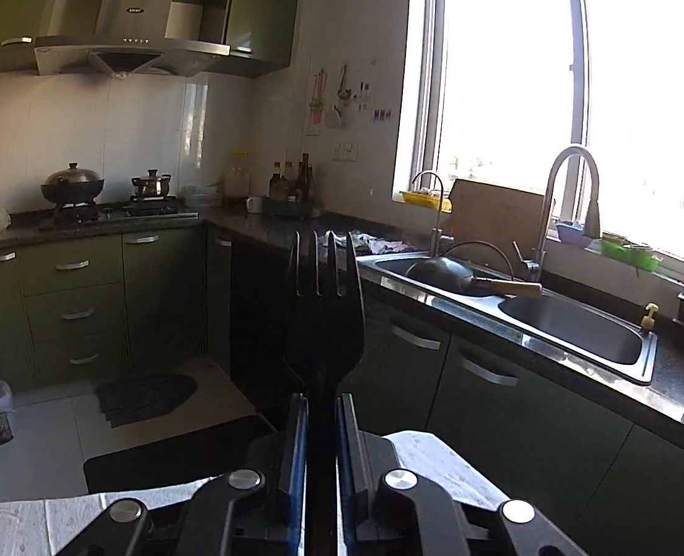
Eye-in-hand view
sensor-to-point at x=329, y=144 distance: 1.8m
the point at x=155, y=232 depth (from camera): 1.5m
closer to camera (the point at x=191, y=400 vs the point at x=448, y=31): the point at x=448, y=31
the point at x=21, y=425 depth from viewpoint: 1.1m
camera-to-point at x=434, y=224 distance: 1.4m
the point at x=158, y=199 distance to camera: 1.7m
